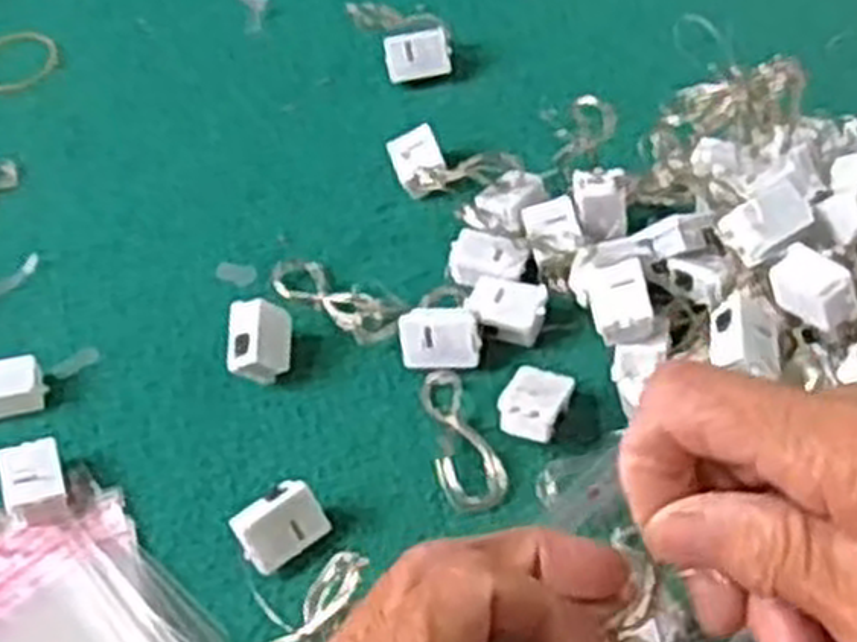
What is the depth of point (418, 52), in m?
0.52
